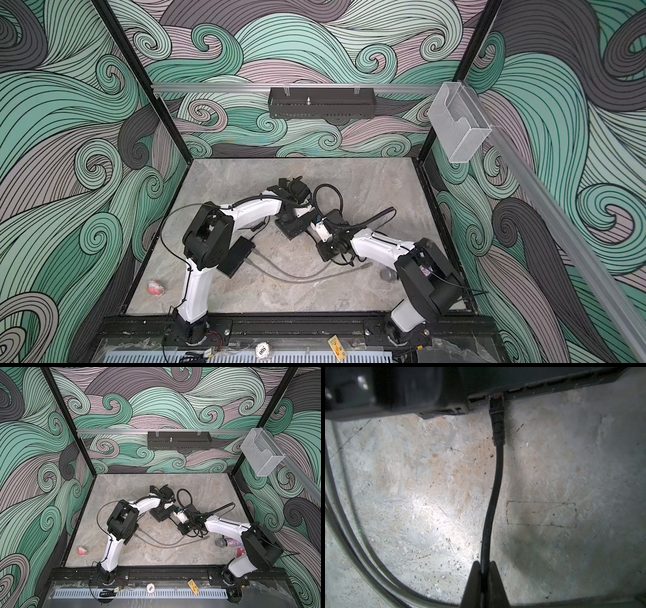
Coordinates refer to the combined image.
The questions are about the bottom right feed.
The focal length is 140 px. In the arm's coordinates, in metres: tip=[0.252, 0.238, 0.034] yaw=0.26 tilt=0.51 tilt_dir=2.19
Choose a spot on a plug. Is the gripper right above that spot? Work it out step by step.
Plug: pixel (496, 407)
Where the gripper would land: (488, 549)
Offset right in the image ≈ 0.008 m
Offset up in the image ≈ 0.108 m
Image right, in the arm's axes = (cos(yaw), sin(yaw)) = (cos(0.26), sin(0.26)) = (0.966, 0.257)
Image up, in the arm's axes = (-sin(yaw), cos(yaw)) = (-0.257, 0.966)
Move = offset right × image right + offset up × image up = 0.008 × (0.966, 0.257) + 0.108 × (-0.257, 0.966) = (-0.020, 0.106) m
New position = tip + move = (0.252, 0.238) + (-0.020, 0.106) = (0.232, 0.344) m
Length of the move = √((-0.020)² + 0.106²) = 0.108 m
Lined up (within 0.02 m)? 0.108 ≥ 0.02, so no
